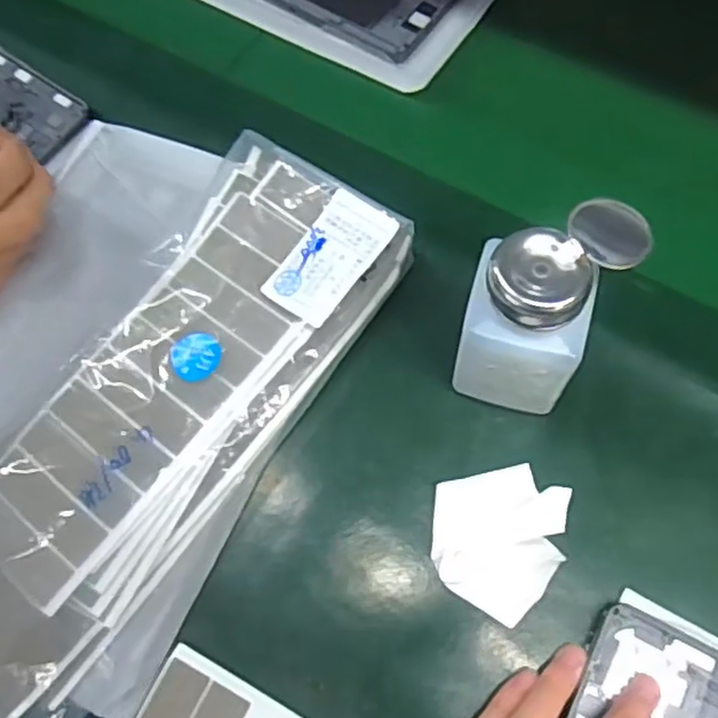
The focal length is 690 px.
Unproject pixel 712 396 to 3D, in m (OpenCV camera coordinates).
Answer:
(0.180, 0.019, 0.351)

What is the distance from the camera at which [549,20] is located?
575 mm

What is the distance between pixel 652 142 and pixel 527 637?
299mm

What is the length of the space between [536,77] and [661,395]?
0.703ft

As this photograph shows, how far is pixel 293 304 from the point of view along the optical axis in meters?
0.350

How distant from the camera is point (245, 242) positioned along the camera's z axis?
368 mm

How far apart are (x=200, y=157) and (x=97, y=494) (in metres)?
0.207

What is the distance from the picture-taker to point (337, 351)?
1.173 feet

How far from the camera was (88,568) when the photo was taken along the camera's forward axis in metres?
0.319

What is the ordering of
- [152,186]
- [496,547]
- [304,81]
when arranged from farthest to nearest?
[304,81] > [152,186] > [496,547]

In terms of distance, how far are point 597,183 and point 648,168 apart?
0.116 ft

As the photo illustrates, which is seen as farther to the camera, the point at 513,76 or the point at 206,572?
the point at 513,76

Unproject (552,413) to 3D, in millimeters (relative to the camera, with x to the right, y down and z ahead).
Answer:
(100, 28, 357)

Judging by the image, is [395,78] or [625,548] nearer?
[625,548]

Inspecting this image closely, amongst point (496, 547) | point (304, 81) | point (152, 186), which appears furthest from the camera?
point (304, 81)

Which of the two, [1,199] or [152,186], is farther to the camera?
[152,186]

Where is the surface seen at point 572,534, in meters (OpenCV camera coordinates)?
(0.104, 0.085, 0.336)

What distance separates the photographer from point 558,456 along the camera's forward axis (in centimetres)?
34.9

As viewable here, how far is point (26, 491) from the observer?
1.091ft

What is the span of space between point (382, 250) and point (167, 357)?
12.1 centimetres

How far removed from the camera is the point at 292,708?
0.318m

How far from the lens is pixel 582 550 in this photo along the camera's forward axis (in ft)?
1.096

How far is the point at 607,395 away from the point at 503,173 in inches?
5.80
